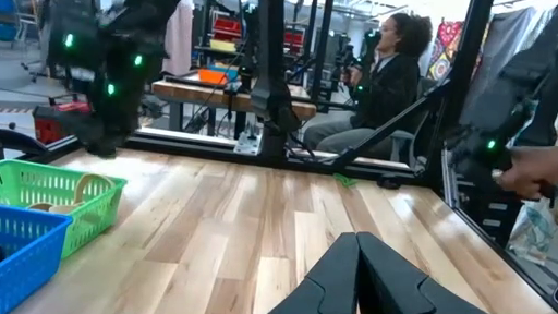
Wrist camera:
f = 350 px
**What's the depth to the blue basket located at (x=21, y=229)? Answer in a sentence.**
The z-distance from the camera to the blue basket located at (x=21, y=229) is 330 millimeters.

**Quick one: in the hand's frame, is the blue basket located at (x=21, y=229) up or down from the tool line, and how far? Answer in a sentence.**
The up/down move of the end effector in its own frame that lines it up with the blue basket located at (x=21, y=229) is 94 millimeters down.

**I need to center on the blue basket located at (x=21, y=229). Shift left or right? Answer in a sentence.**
Aligning the TCP with the blue basket located at (x=21, y=229) requires a shift to the left.

